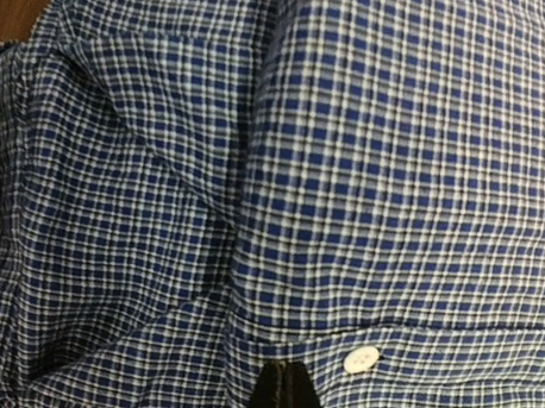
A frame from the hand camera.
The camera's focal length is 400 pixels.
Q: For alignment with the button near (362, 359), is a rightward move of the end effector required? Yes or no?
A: yes
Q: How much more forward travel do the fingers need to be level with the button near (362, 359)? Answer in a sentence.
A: To be level with the button near (362, 359), the gripper must still advance 1.0 inches.
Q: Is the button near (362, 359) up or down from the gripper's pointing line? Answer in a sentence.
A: In the gripper's frame, pointing straight at the button near (362, 359) requires the gripper to move down.
